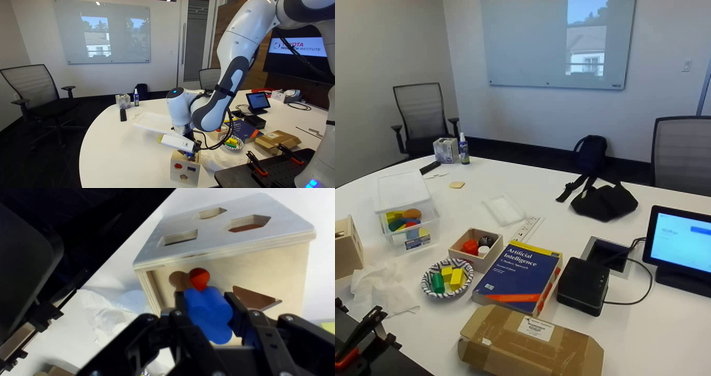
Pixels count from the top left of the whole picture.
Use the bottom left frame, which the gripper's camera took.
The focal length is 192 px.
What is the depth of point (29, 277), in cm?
18.5
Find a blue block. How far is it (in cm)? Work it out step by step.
Position in the image: (211, 316)
Opposite edges: (192, 288), (230, 338)
Span in pixels = √((230 - 192)² + (338 - 288)²) = 63 px
Real span ≈ 5.0 cm
Distance from the camera = focal length × real span / span in pixels = 192 × 5.0 / 63 = 15.2 cm
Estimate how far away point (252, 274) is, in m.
0.17
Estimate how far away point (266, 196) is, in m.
0.23
